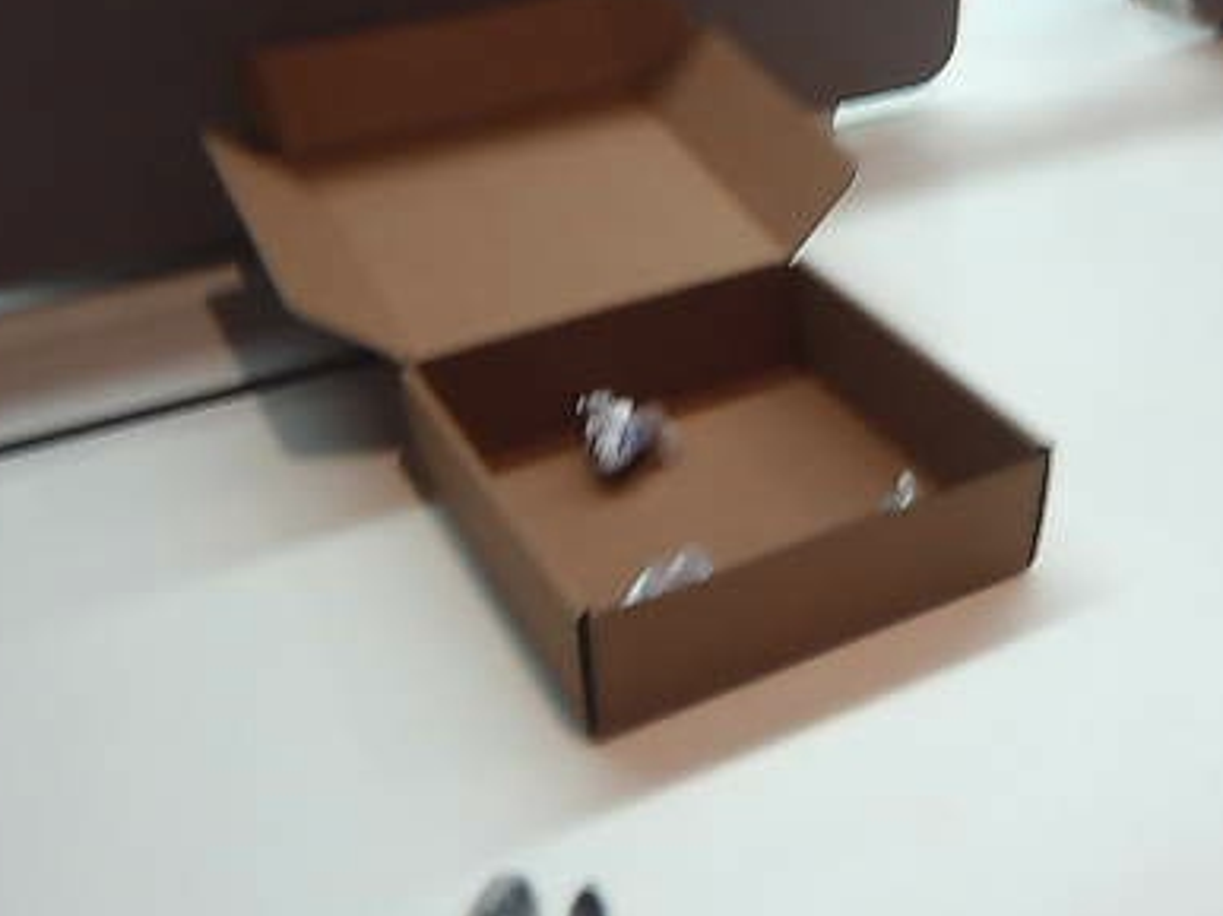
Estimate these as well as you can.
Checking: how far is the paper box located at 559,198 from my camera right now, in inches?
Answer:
28.9 inches.
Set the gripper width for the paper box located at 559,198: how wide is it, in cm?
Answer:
25.6 centimetres.
